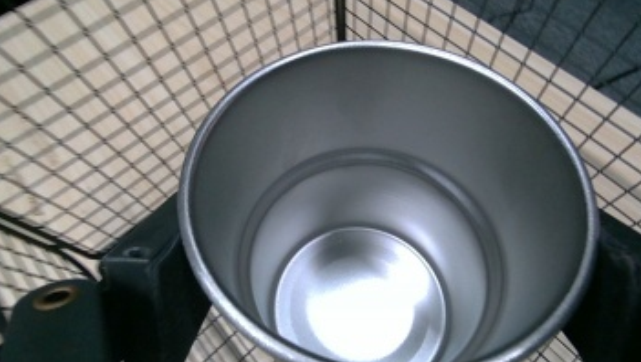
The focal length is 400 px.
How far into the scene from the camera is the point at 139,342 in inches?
2.60

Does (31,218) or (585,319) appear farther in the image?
(31,218)

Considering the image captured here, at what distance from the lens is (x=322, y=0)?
336 millimetres

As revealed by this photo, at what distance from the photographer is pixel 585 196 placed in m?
0.065

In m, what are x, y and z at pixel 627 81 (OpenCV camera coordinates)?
(0.815, -0.264, 1.017)

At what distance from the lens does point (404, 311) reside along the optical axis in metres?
0.113

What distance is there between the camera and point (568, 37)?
1.099 m

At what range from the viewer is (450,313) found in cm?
10.8

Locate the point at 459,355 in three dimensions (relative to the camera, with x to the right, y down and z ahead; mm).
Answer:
(31, 39, 89)

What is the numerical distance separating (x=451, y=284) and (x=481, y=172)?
0.035 meters

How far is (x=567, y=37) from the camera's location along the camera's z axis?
3.602 feet

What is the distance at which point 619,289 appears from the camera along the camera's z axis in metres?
0.060

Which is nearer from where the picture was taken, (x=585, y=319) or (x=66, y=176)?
(x=585, y=319)

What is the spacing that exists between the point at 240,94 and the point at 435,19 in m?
0.287

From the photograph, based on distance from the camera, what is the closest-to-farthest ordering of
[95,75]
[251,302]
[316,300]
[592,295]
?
[592,295] < [251,302] < [316,300] < [95,75]

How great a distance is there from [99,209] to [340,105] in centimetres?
22.9

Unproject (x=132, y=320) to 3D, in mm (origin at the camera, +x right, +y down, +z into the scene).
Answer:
(-30, 22, 65)

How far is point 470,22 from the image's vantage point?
0.311 m

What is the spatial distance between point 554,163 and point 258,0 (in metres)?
0.326

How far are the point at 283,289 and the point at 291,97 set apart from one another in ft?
0.191

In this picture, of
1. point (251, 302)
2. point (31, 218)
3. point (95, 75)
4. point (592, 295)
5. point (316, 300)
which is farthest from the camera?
point (95, 75)

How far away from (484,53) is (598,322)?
0.271 metres
